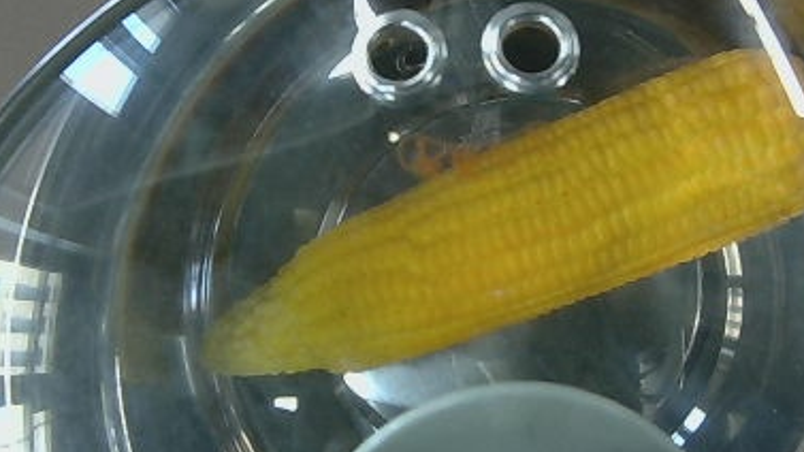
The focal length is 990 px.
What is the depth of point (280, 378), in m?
0.283
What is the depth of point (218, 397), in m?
0.262
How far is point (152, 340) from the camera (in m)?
0.240
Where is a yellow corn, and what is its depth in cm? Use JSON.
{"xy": [698, 158], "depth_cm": 24.9}
